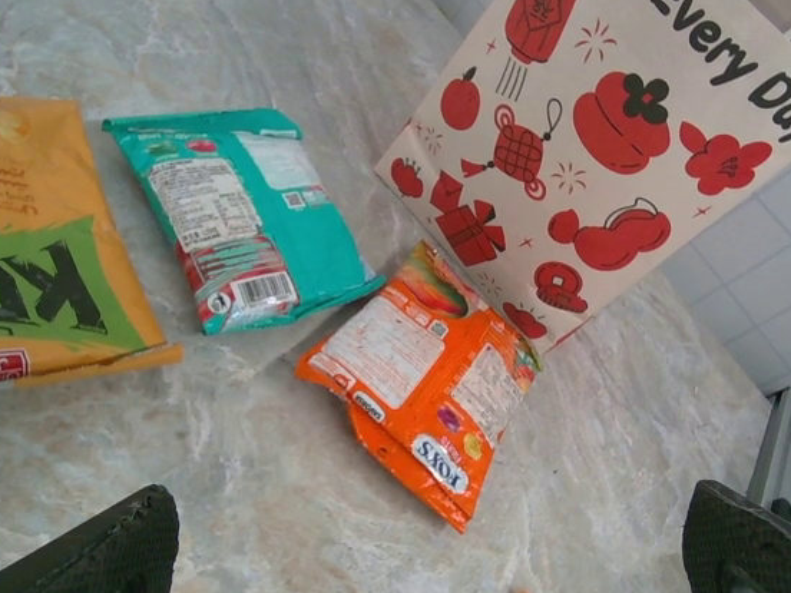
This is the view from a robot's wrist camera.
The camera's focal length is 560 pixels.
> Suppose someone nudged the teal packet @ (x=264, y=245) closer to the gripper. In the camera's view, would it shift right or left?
right
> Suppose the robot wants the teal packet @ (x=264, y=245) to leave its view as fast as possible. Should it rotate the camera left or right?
right
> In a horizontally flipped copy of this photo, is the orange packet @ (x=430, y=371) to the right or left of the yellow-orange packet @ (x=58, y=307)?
left
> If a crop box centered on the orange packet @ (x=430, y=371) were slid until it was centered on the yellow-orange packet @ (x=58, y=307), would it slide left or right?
left
